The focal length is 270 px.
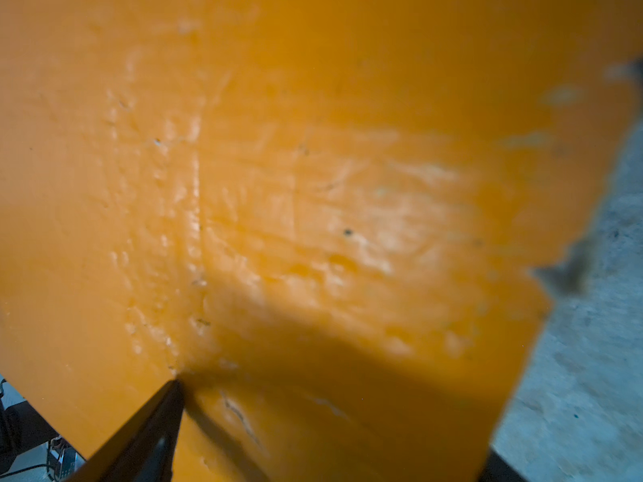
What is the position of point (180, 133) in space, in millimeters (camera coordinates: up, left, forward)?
(22, 32, 58)

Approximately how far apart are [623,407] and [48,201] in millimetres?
332

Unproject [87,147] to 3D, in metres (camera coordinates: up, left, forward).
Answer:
(0.025, 0.069, 0.074)

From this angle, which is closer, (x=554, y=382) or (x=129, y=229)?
(x=129, y=229)

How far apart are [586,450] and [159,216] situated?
289mm

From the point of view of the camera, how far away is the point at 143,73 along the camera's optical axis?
5.8 cm

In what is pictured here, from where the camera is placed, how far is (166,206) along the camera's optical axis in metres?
0.067

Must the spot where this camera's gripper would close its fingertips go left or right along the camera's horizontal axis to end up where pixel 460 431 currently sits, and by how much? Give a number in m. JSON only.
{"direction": "right", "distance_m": 0.044}

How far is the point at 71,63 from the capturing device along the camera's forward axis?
6.7 cm

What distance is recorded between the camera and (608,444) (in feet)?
0.633

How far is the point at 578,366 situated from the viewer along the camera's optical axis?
0.657 feet

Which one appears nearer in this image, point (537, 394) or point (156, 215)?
point (156, 215)

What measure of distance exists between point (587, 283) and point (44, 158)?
30.6cm

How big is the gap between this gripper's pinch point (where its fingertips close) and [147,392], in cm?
7.3

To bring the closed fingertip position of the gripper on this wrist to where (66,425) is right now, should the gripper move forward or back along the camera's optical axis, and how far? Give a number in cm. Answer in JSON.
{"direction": "forward", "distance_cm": 3.9}

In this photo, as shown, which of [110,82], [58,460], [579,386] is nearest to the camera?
[110,82]

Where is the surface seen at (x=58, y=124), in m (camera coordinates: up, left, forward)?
(0.033, 0.081, 0.077)

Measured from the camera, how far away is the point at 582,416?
198 mm

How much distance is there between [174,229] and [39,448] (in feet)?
1.814

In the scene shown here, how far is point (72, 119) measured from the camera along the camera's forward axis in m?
0.073

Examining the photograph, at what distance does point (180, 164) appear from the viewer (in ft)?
0.200

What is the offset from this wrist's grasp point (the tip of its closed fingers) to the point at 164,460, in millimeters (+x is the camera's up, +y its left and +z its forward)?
(-10, 40, -18)

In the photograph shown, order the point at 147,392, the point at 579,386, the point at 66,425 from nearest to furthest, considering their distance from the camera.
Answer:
1. the point at 147,392
2. the point at 66,425
3. the point at 579,386

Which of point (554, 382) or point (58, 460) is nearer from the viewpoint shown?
point (554, 382)

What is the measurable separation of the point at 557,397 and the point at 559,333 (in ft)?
0.137

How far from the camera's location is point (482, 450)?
0.245 ft

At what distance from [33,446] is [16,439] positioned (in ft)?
0.084
